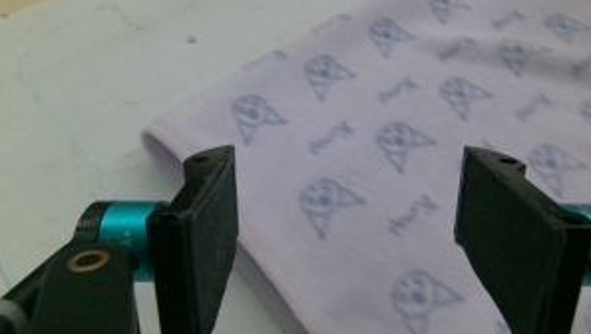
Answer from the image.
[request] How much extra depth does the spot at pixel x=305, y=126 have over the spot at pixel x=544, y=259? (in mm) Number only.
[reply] 158
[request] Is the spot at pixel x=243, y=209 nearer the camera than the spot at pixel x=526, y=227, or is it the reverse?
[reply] spot at pixel x=526, y=227
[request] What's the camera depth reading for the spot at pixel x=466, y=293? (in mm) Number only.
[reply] 189
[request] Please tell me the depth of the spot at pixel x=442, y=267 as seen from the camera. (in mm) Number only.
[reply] 195
